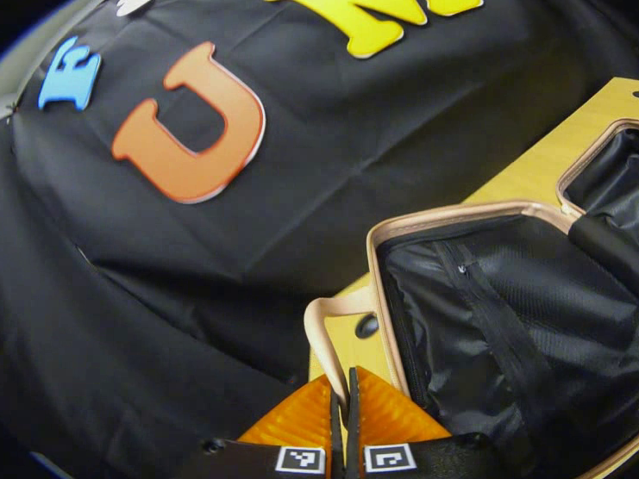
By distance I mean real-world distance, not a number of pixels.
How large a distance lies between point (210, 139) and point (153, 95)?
0.185 meters

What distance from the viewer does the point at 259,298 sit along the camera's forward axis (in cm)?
55.0

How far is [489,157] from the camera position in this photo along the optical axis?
395mm

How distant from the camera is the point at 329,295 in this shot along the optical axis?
0.546 metres

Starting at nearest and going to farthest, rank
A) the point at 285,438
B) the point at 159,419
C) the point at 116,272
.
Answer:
the point at 285,438, the point at 159,419, the point at 116,272

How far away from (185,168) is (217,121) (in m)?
0.109

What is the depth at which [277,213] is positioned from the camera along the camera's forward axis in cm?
46.2

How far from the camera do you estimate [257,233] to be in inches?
18.85

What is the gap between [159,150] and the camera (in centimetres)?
42.1

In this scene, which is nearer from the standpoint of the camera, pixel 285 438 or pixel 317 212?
pixel 285 438

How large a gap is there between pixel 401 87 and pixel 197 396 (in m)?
0.760

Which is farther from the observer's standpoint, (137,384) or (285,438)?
(137,384)

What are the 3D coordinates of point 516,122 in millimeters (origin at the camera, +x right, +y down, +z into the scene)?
(346, -250, 354)

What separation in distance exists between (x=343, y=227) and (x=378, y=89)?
0.273m

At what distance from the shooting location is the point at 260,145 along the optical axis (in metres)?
0.417

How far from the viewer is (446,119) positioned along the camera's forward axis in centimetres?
37.1

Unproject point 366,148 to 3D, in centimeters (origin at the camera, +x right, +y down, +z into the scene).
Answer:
(7.2, -16.5, 40.8)
